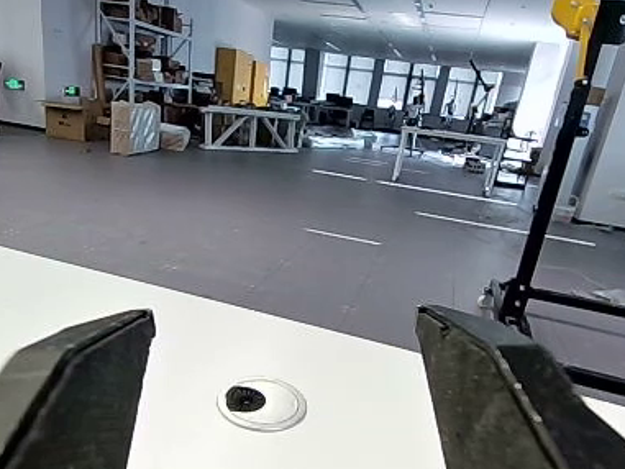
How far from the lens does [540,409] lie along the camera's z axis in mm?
62

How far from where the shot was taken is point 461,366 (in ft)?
0.26

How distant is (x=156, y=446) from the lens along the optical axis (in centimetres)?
26.1

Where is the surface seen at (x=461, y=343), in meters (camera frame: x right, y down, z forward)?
(0.023, 0.017, 0.079)

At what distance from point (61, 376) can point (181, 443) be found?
231 mm

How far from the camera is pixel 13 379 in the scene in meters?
0.06

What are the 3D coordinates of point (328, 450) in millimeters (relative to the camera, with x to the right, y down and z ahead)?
(10, 127, 283)

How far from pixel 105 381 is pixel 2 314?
37.7cm

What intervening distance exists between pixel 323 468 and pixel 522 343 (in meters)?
0.23

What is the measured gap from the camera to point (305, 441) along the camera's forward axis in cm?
28.6

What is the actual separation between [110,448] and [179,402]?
9.73 inches

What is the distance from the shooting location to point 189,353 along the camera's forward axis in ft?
1.19

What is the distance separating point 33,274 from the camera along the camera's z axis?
463 millimetres

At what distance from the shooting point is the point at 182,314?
42.6cm

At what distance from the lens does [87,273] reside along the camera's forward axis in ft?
1.59

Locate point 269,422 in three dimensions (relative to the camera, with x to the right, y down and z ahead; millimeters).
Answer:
(-26, 117, 298)
